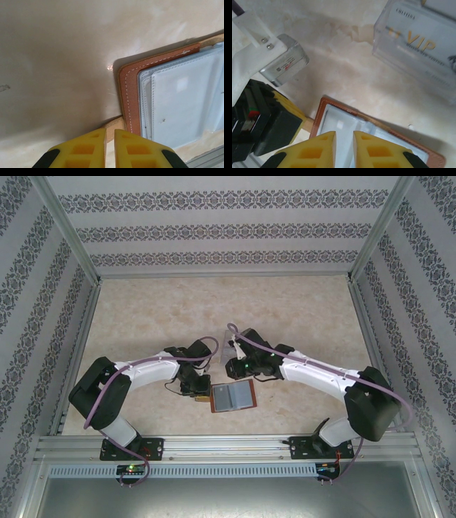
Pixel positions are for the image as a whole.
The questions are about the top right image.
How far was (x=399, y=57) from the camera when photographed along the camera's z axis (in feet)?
0.517

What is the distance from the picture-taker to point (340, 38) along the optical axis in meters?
0.194

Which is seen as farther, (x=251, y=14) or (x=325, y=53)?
(x=325, y=53)

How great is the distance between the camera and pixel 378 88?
0.566 feet

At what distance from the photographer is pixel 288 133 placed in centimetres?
15.8

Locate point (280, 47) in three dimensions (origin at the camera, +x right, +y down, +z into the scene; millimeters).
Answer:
(-52, -31, 113)

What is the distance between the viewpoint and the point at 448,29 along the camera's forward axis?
105mm

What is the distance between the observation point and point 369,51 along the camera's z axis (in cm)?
17.7

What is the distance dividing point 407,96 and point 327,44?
12.9 cm

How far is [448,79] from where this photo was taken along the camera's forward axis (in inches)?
5.11

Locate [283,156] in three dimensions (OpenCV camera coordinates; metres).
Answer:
(-0.027, 0.032, 0.060)

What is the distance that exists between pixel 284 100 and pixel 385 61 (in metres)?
0.139

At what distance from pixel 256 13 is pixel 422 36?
0.302 meters

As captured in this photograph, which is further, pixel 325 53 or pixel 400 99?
pixel 325 53

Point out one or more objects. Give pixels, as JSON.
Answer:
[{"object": "clear plastic tray", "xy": [417, 49]}]

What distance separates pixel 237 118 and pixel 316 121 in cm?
11.2

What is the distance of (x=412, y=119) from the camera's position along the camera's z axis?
0.514 ft
